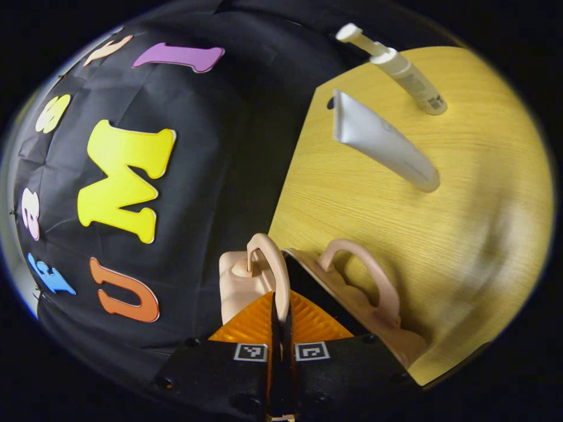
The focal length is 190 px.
Of the spot at <124, 211> and the spot at <407, 103>, nearest the camera position is the spot at <407, 103>.
Of the spot at <189, 192> and the spot at <234, 203>, nearest the camera position is the spot at <189, 192>.
The estimated depth of the spot at <158, 176> from the camera is 328 mm.
